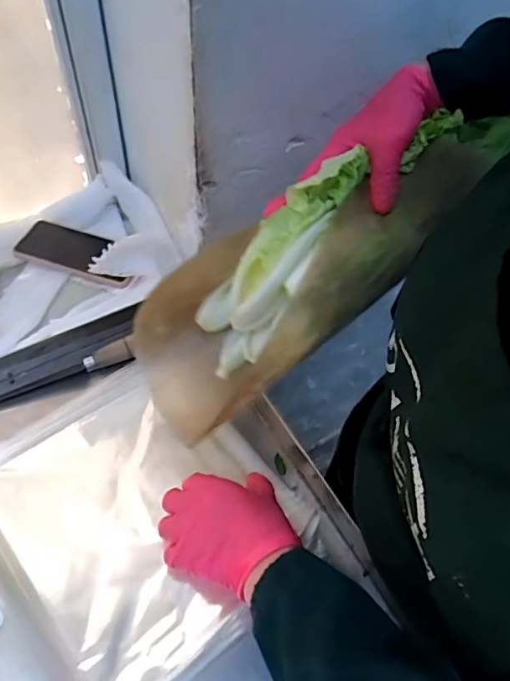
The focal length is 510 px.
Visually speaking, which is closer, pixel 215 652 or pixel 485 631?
pixel 485 631

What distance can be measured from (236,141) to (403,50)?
19.1 centimetres

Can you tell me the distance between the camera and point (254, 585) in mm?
390

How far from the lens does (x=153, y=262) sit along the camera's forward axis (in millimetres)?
621

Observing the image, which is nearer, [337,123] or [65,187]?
[337,123]

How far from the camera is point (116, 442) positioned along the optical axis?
20.71 inches

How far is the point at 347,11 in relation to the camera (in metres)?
0.463

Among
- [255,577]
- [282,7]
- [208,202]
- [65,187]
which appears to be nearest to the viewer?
[255,577]

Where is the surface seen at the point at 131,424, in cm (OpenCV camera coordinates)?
(-12.8, 8.7, 53.7)

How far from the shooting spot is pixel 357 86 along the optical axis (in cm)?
51.6

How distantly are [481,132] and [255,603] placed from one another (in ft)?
1.450

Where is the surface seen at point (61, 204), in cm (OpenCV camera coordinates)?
(-27.1, -19.1, 72.8)

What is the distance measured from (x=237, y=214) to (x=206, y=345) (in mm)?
163

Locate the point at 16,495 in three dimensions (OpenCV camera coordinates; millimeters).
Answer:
(-220, 142, 480)

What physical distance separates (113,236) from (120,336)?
0.637ft

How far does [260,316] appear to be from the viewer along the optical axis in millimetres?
441

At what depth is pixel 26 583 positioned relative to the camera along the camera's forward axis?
444 mm

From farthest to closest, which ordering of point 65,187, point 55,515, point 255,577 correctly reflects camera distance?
1. point 65,187
2. point 55,515
3. point 255,577

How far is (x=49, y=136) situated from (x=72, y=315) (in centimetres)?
24.6

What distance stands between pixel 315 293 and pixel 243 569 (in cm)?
22.5

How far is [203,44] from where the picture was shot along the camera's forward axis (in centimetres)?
40.9

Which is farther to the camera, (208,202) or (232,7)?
(208,202)

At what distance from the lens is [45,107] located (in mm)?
652
